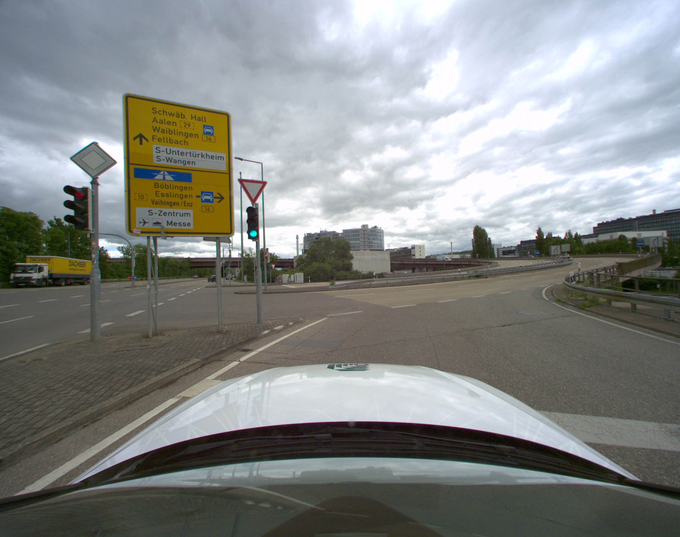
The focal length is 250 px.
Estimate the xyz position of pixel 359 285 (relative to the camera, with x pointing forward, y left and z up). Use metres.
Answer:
(23.06, -1.35, -1.68)

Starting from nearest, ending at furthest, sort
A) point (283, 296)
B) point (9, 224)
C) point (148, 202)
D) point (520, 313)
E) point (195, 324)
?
1. point (148, 202)
2. point (195, 324)
3. point (520, 313)
4. point (283, 296)
5. point (9, 224)

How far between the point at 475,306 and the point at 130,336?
1143 cm

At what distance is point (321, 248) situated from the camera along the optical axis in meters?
77.5

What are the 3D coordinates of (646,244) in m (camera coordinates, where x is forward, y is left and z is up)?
(37.60, -44.55, 3.32)

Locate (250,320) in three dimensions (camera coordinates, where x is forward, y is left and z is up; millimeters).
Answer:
(8619, 3191, -1797)

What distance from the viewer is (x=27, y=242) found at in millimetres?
36938

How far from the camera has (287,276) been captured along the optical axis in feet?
156

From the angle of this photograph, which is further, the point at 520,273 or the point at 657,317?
the point at 520,273

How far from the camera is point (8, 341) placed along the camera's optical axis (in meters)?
6.12

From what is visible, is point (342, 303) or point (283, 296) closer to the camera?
point (342, 303)

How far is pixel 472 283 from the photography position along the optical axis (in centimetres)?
2454

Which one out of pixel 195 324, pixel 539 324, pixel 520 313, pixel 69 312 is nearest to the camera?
pixel 539 324

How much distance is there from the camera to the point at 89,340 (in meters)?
5.58

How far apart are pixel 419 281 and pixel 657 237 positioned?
1523 inches

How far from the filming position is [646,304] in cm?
708

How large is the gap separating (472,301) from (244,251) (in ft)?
177

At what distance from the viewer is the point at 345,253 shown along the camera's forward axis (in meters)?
78.8

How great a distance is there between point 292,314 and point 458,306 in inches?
267

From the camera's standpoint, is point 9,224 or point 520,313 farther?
point 9,224

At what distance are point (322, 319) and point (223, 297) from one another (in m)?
11.2

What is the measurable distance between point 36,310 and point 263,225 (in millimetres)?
14124

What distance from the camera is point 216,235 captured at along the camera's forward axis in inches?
255
